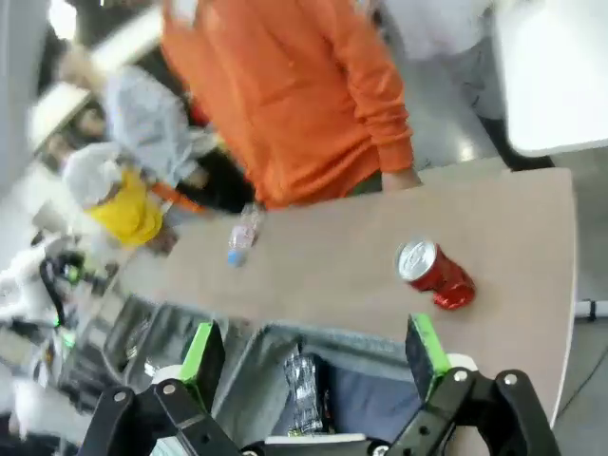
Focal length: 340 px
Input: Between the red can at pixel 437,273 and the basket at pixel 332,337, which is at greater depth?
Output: the basket
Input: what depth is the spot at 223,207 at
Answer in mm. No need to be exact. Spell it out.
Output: one thousand four hundred eighty-six millimetres
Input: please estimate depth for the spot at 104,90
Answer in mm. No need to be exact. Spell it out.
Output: one thousand one hundred seventy-one millimetres
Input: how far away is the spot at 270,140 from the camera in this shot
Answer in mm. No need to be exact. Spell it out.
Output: seven hundred seven millimetres
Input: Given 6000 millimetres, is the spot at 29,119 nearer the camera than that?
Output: yes
